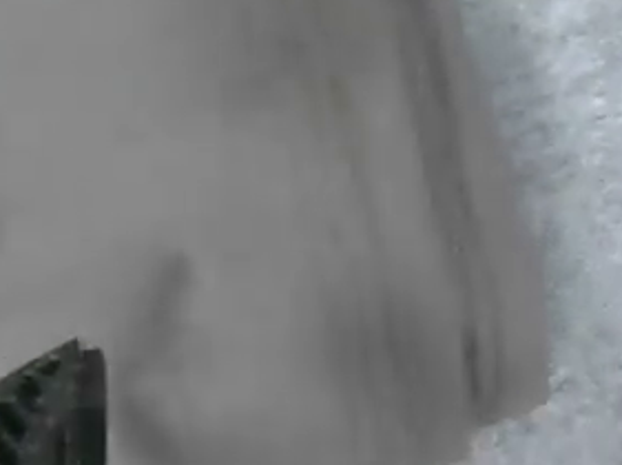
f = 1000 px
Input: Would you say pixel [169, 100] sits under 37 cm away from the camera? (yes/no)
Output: yes
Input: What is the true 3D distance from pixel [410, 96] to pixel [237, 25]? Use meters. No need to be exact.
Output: Around 0.03 m.
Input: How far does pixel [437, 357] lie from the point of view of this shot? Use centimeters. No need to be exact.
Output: It's roughly 20 cm from the lens.
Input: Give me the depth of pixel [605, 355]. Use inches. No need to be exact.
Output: 8 in, roughly.
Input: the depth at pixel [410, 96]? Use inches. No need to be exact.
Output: That's 7 in.
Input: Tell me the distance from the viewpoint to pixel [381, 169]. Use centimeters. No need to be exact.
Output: That's 19 cm.
